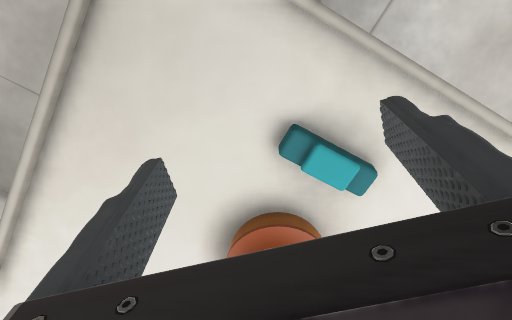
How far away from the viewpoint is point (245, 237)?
421mm

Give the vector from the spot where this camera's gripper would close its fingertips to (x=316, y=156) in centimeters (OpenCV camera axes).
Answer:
(5.5, 0.1, 19.3)

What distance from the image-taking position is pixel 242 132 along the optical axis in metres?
0.41

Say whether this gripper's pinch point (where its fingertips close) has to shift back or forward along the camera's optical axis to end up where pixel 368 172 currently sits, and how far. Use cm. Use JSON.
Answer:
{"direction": "forward", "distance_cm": 21.1}

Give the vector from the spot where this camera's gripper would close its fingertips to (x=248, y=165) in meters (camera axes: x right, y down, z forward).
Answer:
(-0.017, 0.011, 0.239)

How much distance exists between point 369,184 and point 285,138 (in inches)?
4.19

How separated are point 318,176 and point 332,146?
0.118 feet

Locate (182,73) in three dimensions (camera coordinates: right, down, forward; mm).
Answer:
(-77, -91, 384)

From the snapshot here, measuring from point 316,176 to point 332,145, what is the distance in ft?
0.13

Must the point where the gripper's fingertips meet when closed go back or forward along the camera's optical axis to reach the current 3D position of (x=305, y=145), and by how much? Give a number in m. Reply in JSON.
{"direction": "forward", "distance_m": 0.200}

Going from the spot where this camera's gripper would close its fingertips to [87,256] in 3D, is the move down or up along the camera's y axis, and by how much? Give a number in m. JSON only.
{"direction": "down", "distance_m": 0.036}

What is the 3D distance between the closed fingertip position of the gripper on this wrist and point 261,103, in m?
0.22

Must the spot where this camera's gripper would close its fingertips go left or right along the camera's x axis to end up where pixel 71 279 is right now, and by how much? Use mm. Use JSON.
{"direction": "left", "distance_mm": 62}

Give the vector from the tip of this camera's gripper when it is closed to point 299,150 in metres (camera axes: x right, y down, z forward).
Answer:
(0.038, -0.005, 0.202)

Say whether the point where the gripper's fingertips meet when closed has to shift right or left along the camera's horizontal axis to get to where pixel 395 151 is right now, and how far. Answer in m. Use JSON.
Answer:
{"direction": "right", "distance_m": 0.055}

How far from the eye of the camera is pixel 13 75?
1.25 meters

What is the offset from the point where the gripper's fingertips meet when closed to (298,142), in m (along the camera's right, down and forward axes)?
(0.037, -0.014, 0.198)

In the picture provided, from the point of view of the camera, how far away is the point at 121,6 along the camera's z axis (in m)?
0.36

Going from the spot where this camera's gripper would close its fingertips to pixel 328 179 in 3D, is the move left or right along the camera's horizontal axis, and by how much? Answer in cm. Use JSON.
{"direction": "right", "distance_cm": 6.9}

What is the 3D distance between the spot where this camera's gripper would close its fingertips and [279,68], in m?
0.21
